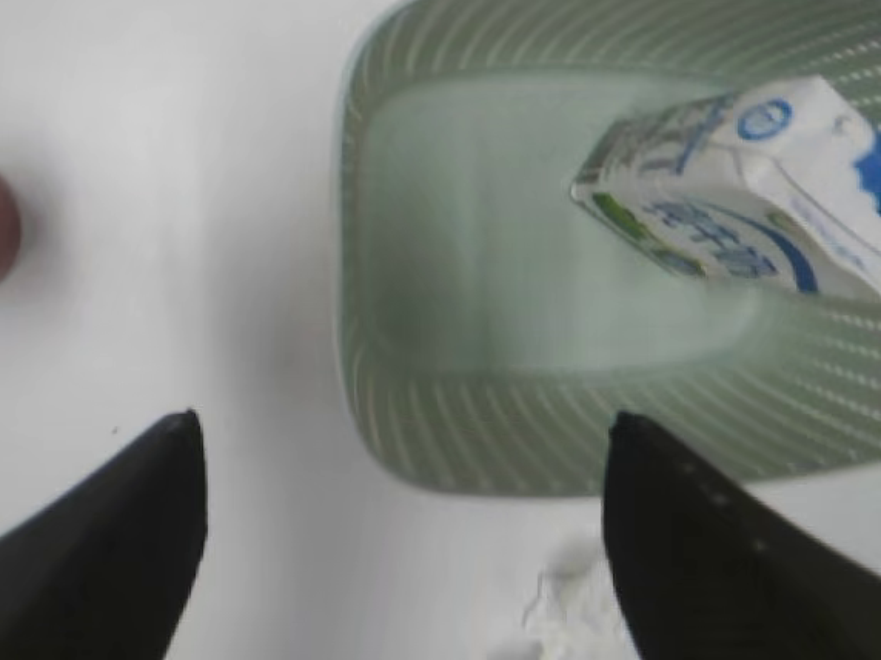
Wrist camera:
Q: what's the forward distance to the basket at (404,453) from the fingertips along the tool axis
(Unit: mm)
A: 126
